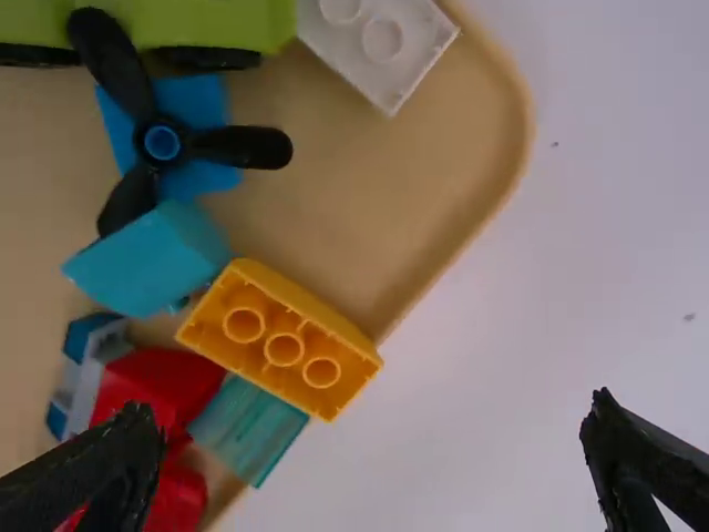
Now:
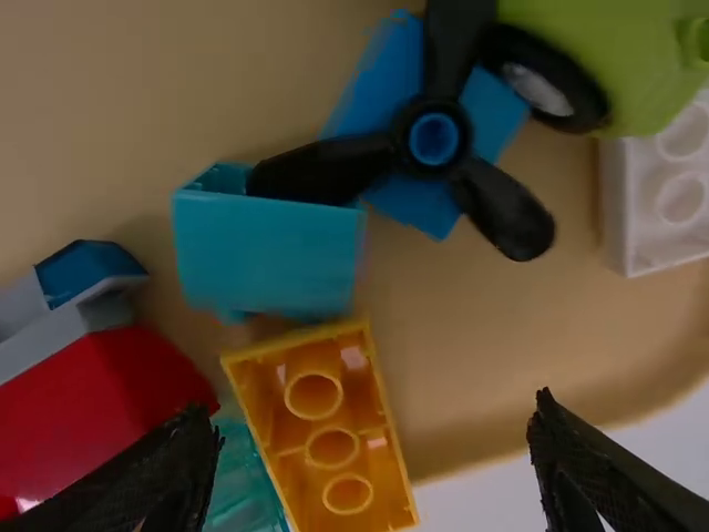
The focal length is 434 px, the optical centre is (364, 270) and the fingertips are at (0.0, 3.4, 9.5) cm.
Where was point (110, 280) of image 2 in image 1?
[94, 333]
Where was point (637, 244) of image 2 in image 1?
[381, 91]
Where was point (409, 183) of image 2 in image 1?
[178, 173]
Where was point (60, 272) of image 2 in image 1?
[73, 344]
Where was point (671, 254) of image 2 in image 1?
[412, 77]
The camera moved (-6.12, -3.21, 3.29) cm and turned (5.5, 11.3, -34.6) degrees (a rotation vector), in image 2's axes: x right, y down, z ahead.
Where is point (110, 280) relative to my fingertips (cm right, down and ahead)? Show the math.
Same point in image 1: (94, 333)
Lens distortion: small
Without the rotation = (94, 333) rotated by (-5.5, -11.3, 34.6) degrees = (-37, 166)
Disparity in x = -37 − 110 = -147 px
Pixels from centre = -37 − 364 = -401 px
Depth = (focal length × move right − pixels from centre × move ahead) ÷ disparity = (434 × (-6.12) − (-401) × 3.29) ÷ (-147) = (-2656.08 − (-1319.29)) ÷ (-147) = -1336.79 ÷ (-147) = 9.1 cm
Right of the camera = (x − centre x) × depth ÷ focal length = (110 − 364) × 9.1 ÷ 434 = -5.3 cm
Down from the camera = (y − centre y) × depth ÷ focal length = (280 − 270) × 9.1 ÷ 434 = 0.2 cm
From the fingertips = (right, down, depth) − fingertips = (-5.3, 0.2, 9.1) − (0.0, 3.4, 9.5) = (-5.3, -3.2, -0.4) cm
Is that point where the fingertips would close? no
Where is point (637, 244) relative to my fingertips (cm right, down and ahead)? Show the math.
Same point in image 1: (381, 91)
Lens distortion: small
Without the rotation = (381, 91) rotated by (-5.5, -11.3, 34.6) degrees = (384, 152)
Disparity in x = 384 − 637 = -253 px
Pixels from centre = 384 − 364 = 20 px
Depth = (focal length × move right − pixels from centre × move ahead) ÷ disparity = (434 × (-6.12) − 20 × 3.29) ÷ (-253) = (-2656.08 − 65.8) ÷ (-253) = -2721.88 ÷ (-253) = 10.8 cm
Right of the camera = (x − centre x) × depth ÷ focal length = (637 − 364) × 10.8 ÷ 434 = 6.8 cm
Down from the camera = (y − centre y) × depth ÷ focal length = (244 − 270) × 10.8 ÷ 434 = -0.6 cm
From the fingertips = (right, down, depth) − fingertips = (6.8, -0.6, 10.8) − (0.0, 3.4, 9.5) = (6.8, -4.0, 1.3) cm
Is that point where the fingertips would close? no
